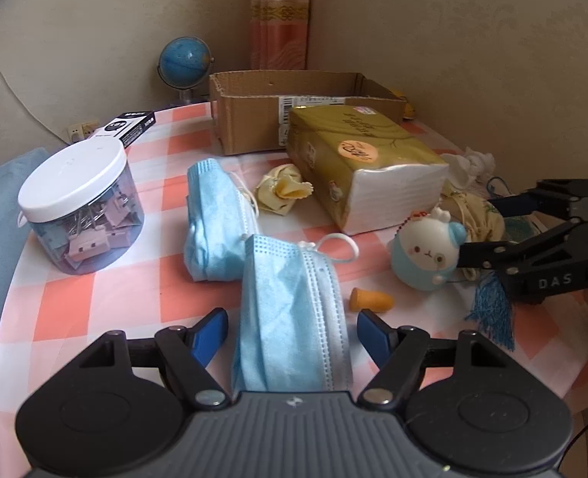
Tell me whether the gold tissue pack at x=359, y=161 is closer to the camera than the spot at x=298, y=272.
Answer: No
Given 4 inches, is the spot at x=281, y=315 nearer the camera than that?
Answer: No
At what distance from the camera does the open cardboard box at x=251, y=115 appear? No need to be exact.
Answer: About 27 centimetres.
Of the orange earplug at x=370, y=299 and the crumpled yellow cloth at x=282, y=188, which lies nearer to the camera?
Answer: Closer: the orange earplug
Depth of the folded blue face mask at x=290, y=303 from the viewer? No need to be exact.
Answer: Somewhere near 13 centimetres.
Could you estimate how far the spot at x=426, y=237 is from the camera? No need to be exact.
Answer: Roughly 16 centimetres.
